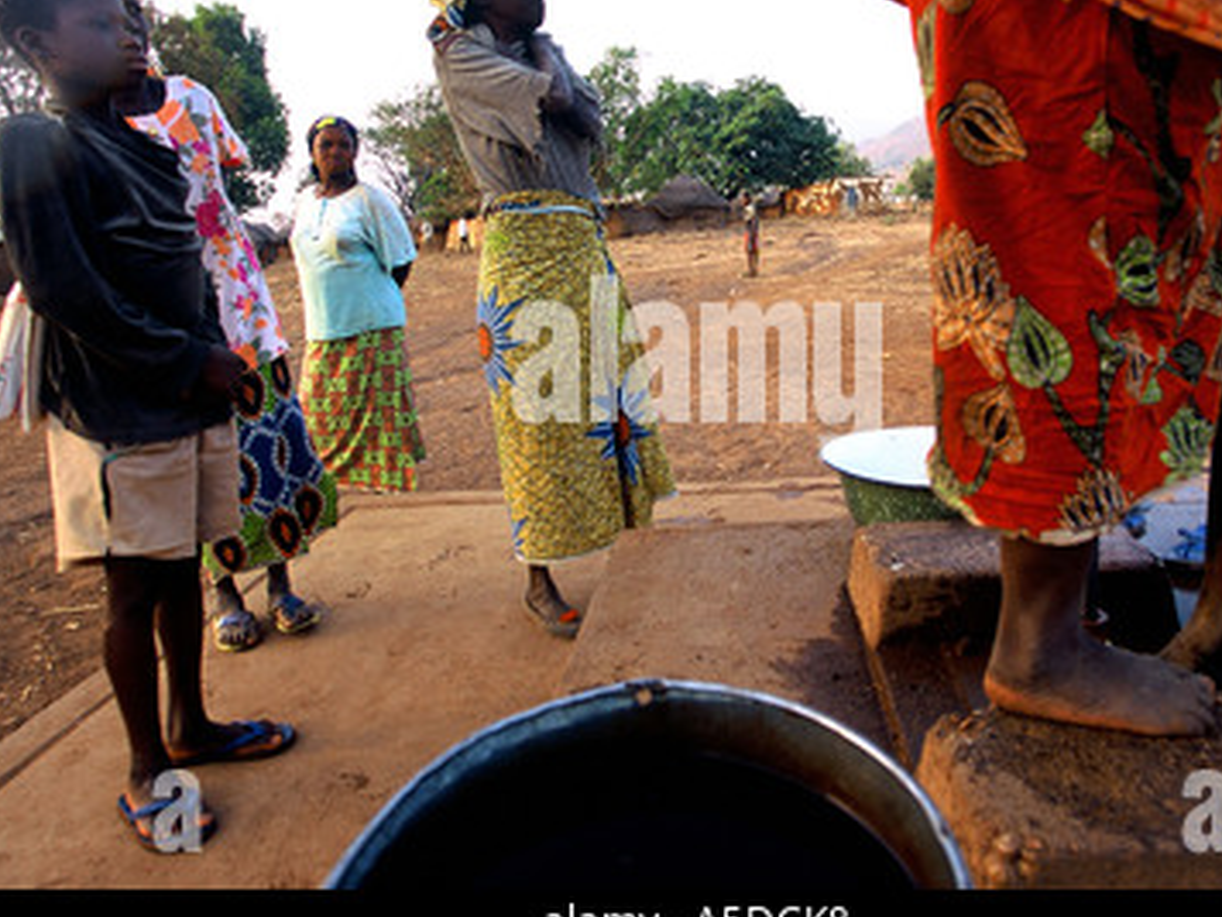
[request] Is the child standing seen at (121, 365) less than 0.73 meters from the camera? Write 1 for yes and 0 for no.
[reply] 0
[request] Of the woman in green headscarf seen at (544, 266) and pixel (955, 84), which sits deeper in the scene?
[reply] woman in green headscarf seen at (544, 266)
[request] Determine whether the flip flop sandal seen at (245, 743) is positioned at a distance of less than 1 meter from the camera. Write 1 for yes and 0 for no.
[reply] 0
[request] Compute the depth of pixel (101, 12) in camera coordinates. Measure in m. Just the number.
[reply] 1.58
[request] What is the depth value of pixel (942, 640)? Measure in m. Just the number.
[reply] 1.56
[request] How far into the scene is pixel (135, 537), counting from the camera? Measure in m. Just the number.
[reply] 1.60
